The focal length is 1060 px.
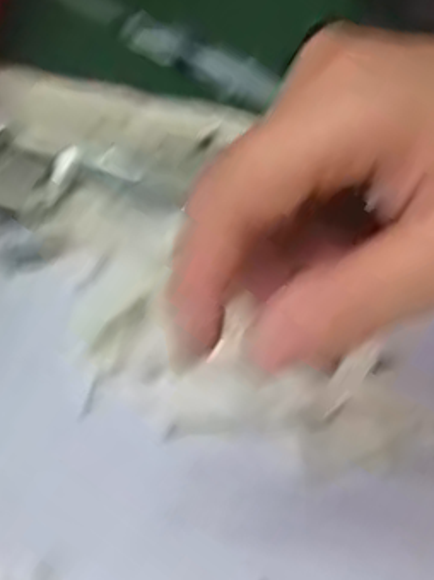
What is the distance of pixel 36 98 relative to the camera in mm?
506

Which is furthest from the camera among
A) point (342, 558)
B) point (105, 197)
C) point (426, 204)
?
point (105, 197)

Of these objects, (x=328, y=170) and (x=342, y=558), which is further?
(x=342, y=558)

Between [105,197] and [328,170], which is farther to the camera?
[105,197]

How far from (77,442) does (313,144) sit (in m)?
0.217

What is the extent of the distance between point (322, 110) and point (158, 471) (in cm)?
21.3

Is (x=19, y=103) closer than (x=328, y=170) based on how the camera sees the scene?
No

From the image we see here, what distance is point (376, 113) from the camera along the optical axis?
24.5cm

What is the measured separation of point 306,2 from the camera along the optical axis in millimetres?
667

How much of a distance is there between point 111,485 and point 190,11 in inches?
14.81

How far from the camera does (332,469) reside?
0.426m

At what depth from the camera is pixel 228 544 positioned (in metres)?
0.407

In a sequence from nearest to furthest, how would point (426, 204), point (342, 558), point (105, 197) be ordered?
point (426, 204), point (342, 558), point (105, 197)

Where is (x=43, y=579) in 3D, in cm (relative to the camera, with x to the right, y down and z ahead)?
(-6.4, 10.6, 39.2)

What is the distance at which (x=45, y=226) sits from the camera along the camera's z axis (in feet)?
1.537

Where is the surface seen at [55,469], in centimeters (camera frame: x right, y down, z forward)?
(-6.4, 7.1, 41.9)

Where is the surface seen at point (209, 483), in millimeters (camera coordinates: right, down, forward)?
(-3, 75, 419)

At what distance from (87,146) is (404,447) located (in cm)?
20.0

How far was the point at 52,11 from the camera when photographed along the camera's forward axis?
0.550 metres

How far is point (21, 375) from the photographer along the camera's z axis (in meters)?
0.440

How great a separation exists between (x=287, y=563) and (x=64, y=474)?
9.3 cm

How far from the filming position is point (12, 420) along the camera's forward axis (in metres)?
0.430

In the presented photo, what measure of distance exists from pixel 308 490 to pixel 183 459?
50mm
